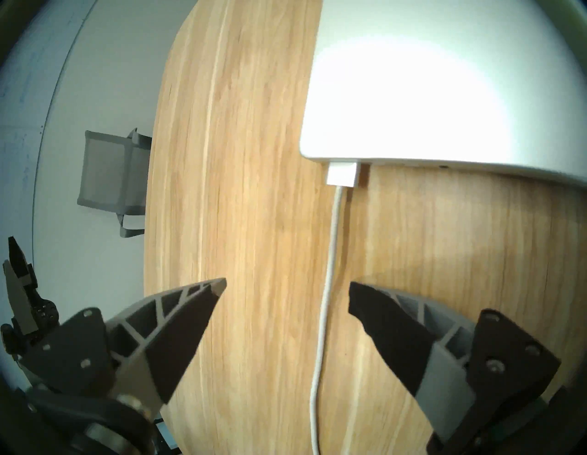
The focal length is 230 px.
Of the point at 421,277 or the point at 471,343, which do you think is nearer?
the point at 471,343

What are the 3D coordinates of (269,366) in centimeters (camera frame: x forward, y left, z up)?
(16.1, 1.6, -11.0)

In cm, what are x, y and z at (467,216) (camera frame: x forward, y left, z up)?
(8.1, -7.1, 0.2)

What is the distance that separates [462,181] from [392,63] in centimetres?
5.9

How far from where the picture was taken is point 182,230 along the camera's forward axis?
294 mm

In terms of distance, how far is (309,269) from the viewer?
13.7 cm

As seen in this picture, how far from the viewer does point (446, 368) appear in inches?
2.14

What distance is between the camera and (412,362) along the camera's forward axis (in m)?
0.068

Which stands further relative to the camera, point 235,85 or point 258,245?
point 235,85

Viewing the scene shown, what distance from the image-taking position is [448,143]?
7.4cm

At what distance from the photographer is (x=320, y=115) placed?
0.376 ft

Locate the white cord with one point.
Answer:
[329,269]

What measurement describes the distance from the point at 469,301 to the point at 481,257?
18mm

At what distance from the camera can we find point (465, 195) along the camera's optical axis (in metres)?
0.082

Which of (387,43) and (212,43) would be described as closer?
(387,43)

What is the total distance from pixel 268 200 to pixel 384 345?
120mm

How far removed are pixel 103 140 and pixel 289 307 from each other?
5.135ft

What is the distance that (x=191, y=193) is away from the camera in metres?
0.276
